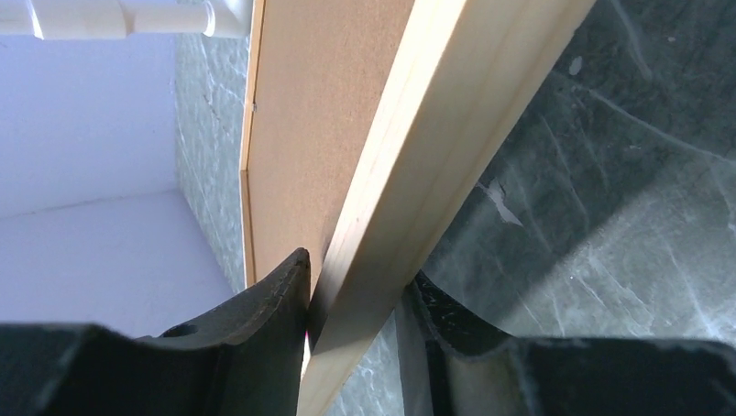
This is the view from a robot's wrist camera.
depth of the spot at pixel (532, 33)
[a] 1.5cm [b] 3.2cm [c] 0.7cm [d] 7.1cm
d
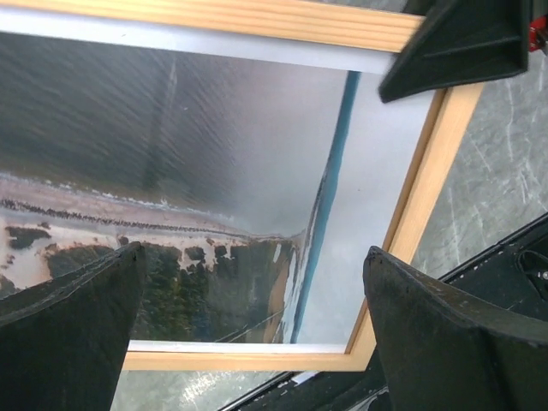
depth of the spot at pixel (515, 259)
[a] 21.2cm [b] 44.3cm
b
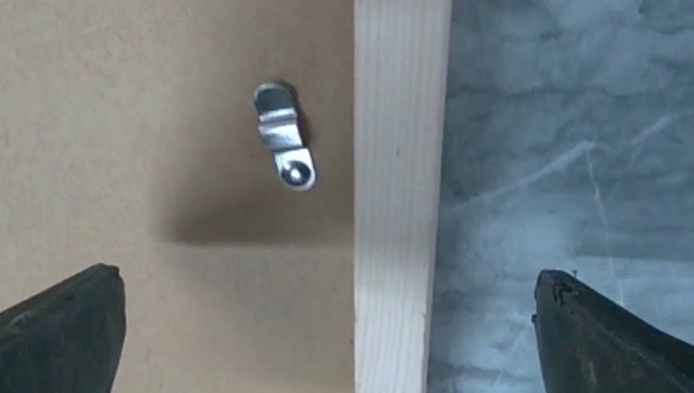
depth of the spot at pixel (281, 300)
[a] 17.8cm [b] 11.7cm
a
